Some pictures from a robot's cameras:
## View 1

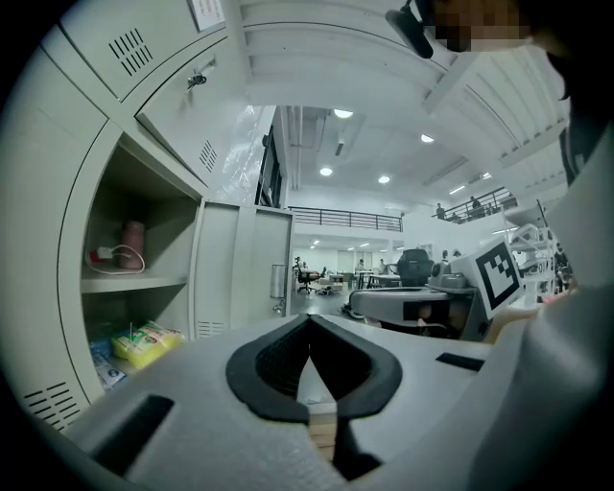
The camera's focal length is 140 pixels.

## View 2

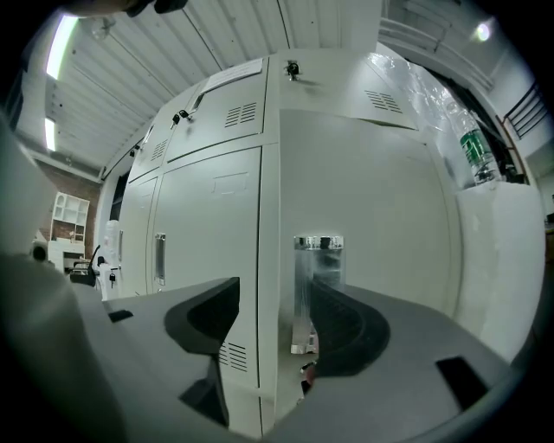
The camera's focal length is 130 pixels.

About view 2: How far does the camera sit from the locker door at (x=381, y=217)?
about 139 mm
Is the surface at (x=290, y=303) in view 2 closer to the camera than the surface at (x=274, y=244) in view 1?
yes
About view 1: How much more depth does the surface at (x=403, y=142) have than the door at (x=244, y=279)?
about 3071 mm
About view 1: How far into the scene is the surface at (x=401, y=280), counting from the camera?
about 1699 mm
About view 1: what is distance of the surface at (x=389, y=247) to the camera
about 5547 mm
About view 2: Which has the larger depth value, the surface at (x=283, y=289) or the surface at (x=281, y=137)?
the surface at (x=281, y=137)
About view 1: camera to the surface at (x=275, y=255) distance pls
about 387 mm
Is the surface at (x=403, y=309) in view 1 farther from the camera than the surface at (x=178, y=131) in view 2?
no
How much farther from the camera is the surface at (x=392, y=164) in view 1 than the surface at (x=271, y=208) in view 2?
4208 mm
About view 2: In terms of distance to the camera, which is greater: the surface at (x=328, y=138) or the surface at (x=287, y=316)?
the surface at (x=328, y=138)
